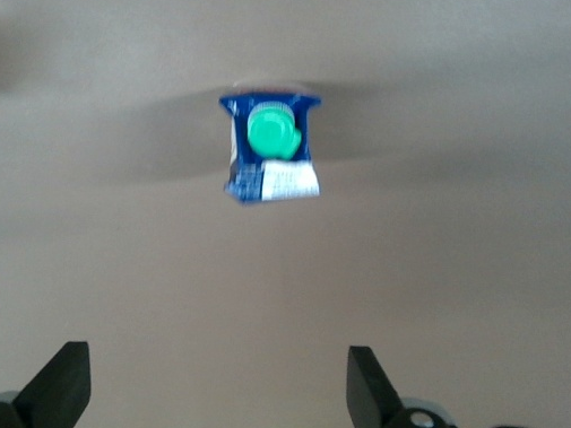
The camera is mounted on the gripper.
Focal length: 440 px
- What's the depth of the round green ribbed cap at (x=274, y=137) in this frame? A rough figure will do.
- It's about 28 cm away.
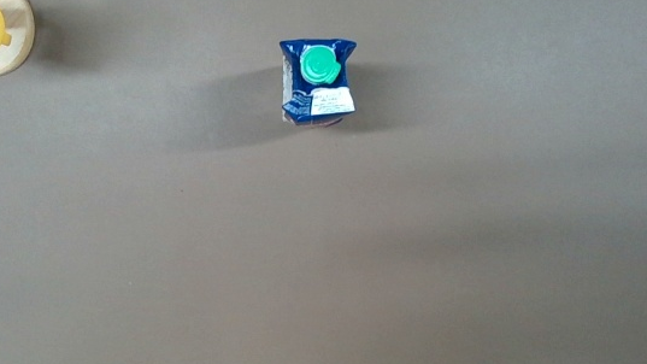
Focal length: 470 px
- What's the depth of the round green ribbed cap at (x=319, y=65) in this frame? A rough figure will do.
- It's about 41 cm away.
